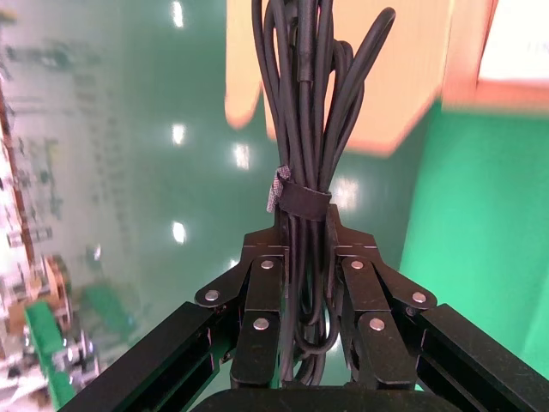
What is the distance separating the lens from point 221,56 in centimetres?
47.4

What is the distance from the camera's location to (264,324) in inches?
3.72

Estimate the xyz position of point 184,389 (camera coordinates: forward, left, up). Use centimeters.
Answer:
(9.2, 2.2, -4.6)

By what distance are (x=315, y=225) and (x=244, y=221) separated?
36.5cm

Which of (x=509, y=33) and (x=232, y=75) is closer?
(x=509, y=33)

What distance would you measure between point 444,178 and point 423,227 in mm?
47

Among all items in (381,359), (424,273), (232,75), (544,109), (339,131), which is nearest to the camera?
(381,359)

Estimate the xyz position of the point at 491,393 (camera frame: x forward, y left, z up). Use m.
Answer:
(0.079, -0.048, -0.041)

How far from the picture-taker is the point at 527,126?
0.25m

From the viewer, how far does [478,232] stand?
28.8 centimetres

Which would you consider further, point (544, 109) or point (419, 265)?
point (419, 265)

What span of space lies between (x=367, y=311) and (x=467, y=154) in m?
0.23

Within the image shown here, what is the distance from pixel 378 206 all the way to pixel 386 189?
19 mm

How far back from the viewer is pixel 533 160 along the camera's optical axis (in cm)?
25.1

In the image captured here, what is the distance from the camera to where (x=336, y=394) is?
68 mm

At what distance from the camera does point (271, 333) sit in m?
0.09

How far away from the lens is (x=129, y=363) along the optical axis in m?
0.08

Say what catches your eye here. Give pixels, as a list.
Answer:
- data cable [307,129]
